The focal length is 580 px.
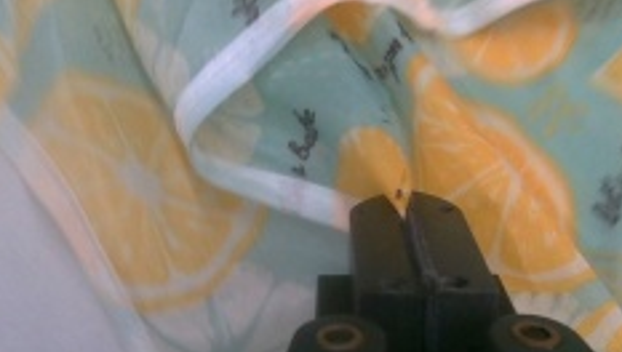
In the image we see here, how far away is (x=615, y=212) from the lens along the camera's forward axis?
120 millimetres

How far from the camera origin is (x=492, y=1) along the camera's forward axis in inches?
5.01

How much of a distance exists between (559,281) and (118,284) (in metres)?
0.091

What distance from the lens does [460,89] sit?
0.120 metres

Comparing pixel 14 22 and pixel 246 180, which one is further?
pixel 14 22

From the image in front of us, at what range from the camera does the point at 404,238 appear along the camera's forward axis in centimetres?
9.3

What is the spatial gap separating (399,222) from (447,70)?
0.040 meters

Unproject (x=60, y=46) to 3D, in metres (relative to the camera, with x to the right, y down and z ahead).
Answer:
(-0.058, -0.030, 0.141)

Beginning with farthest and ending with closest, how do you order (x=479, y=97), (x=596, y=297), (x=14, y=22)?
(x=14, y=22) > (x=479, y=97) > (x=596, y=297)

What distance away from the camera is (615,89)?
13.0cm

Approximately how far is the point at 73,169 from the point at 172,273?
0.033 m

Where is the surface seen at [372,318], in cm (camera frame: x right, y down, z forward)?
(0.9, 2.0, 7.9)

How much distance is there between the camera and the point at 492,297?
0.253 feet

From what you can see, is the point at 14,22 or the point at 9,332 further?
the point at 14,22

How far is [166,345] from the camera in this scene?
0.121 metres

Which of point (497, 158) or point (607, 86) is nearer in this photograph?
point (497, 158)

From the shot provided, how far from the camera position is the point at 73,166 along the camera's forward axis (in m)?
0.124

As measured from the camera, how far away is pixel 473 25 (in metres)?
0.126

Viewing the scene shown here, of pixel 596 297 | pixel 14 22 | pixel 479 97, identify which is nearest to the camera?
pixel 596 297

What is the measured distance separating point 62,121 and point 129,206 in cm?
2.7

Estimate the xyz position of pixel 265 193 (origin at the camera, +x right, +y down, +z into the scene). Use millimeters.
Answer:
(-9, 4, 114)

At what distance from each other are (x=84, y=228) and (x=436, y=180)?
0.251ft
